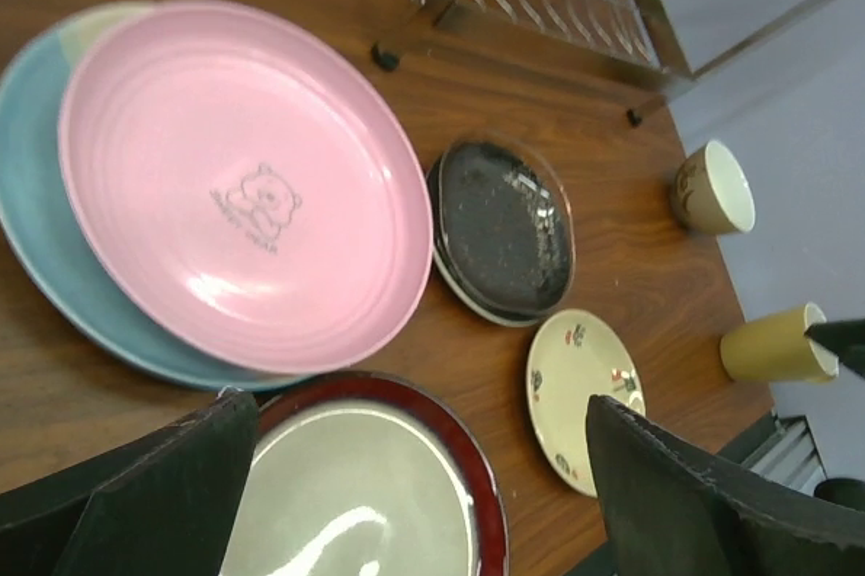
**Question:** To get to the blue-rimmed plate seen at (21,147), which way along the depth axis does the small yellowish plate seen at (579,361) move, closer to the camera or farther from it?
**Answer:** Closer

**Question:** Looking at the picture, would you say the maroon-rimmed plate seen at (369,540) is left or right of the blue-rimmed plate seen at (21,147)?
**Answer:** Right

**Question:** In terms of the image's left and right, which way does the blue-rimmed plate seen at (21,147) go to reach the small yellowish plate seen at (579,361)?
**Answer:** Right

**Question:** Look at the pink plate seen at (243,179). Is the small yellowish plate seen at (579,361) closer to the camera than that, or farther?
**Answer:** Farther

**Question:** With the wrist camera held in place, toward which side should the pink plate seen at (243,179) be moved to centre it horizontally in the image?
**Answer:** Right

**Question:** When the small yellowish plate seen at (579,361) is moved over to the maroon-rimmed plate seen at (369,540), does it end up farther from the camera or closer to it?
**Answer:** Closer

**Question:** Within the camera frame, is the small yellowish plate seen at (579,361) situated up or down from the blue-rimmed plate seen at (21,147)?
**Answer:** Down

